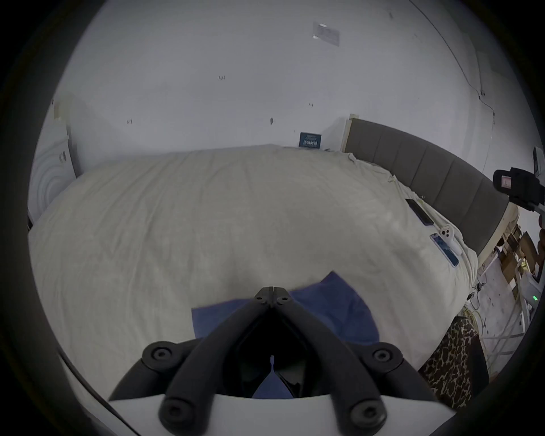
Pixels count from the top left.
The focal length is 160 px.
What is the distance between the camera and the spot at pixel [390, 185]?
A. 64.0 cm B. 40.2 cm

A

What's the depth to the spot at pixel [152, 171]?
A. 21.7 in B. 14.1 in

A

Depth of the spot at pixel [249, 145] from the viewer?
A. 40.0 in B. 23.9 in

A

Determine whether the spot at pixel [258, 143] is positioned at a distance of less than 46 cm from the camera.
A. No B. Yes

A

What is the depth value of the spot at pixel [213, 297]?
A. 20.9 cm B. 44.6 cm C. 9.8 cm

A

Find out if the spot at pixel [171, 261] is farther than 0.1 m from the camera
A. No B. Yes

B

